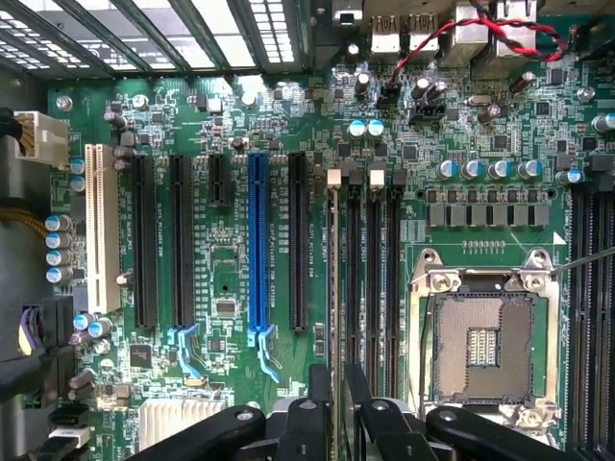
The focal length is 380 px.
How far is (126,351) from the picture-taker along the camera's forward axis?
0.676ft

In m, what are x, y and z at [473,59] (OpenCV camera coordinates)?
(0.082, -0.087, 0.185)

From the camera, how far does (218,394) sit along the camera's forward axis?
20.4 cm

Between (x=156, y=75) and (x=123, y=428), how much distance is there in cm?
19.3

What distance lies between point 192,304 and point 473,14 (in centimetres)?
19.3

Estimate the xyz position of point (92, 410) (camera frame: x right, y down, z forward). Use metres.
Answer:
(-0.119, 0.098, 0.208)

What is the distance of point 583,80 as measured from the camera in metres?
0.19

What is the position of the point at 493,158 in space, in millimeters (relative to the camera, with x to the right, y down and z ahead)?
(96, -39, 193)

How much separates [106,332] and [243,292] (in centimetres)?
7.8

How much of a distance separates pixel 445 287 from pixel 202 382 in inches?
5.41

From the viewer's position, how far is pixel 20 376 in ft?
0.48

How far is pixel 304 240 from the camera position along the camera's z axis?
0.20 meters

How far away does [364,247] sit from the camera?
0.645ft

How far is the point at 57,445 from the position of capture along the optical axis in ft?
0.64

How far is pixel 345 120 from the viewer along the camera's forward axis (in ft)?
0.64

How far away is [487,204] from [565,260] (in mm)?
51

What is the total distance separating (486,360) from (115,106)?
23.7 cm

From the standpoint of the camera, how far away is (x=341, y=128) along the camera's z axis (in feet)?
0.65
